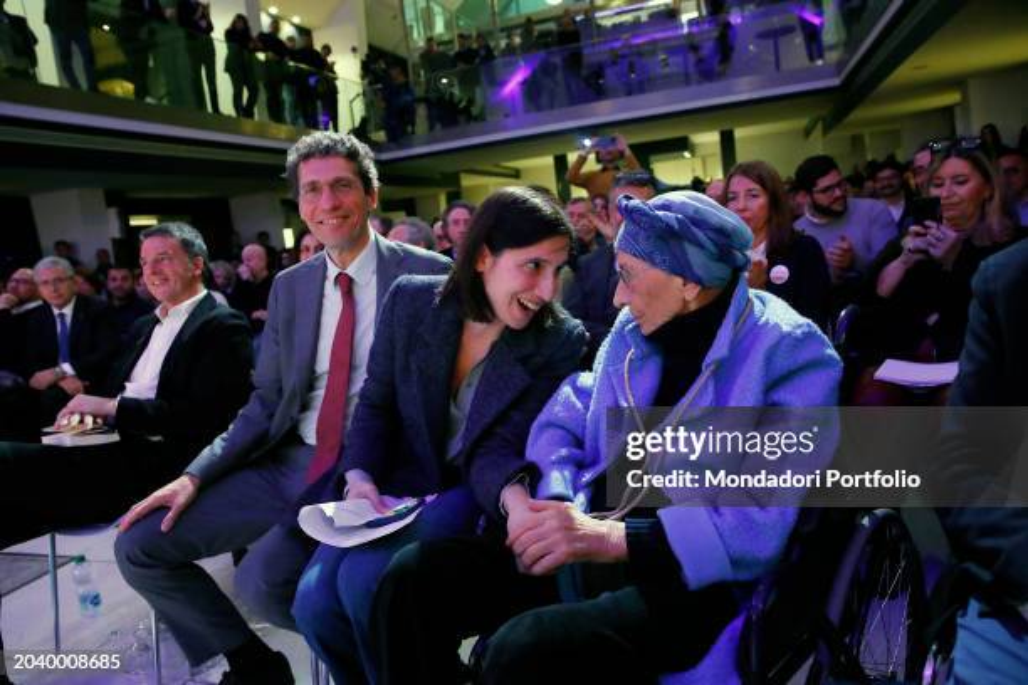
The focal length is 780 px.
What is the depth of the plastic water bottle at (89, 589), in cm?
303.5
